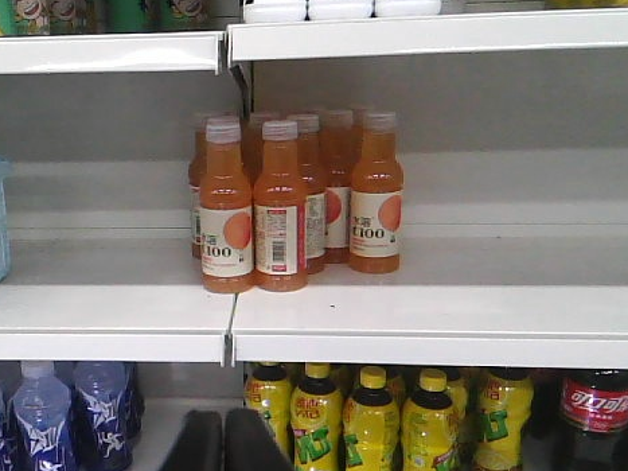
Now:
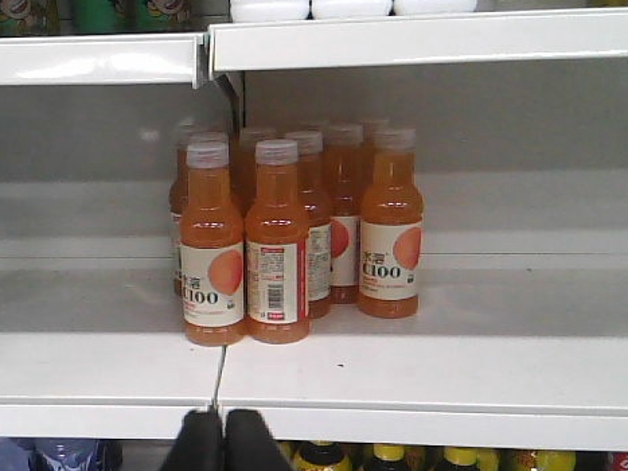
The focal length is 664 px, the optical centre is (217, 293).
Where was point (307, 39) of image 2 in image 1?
[306, 36]
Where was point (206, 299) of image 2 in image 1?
[221, 253]
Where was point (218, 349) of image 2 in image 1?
[231, 296]
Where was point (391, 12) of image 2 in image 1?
[373, 15]
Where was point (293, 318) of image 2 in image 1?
[294, 270]
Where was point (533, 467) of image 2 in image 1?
[496, 399]
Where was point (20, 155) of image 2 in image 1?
[58, 138]
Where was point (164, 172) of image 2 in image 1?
[184, 153]
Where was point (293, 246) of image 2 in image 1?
[294, 209]
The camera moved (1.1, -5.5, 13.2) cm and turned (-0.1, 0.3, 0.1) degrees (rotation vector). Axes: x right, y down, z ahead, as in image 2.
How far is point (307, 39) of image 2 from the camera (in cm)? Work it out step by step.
In image 1: (306, 36)
Lens distortion: small
Corrected for the turn = (306, 36) rotated by (0.1, -0.3, -0.1) degrees = (302, 35)
Shift in x = 302 - 307 = -5 px, too small to triangulate
Depth by eye ~ 44.8 cm
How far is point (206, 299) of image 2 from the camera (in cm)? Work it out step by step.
In image 1: (221, 253)
Lens distortion: small
Corrected for the turn = (221, 253) rotated by (0.1, -0.3, -0.1) degrees = (217, 252)
Shift in y = 252 - 299 = -47 px
Pixels from centre = 252 - 293 = -41 px
Depth = (focal length * move down - pixels from centre * move ahead) / shift = (664 * (-5.5) - (-41) * 13.2) / (-47) = (-3652 - (-541.2)) / (-47) = -3110.8 / (-47) = 66.2 cm
